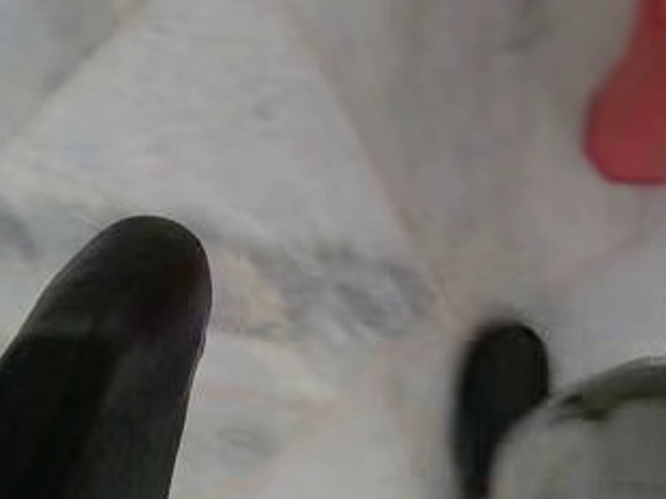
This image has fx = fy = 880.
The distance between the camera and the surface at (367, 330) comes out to 0.643 meters.
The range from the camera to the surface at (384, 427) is 0.638 meters.
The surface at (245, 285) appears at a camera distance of 0.657 meters.
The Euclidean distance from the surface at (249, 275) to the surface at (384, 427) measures 0.150 meters.
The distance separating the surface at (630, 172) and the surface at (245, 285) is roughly 0.291 meters.
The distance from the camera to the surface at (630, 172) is 0.592 meters.
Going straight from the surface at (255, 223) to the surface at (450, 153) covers 0.155 meters.
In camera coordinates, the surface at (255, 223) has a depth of 0.658 meters.
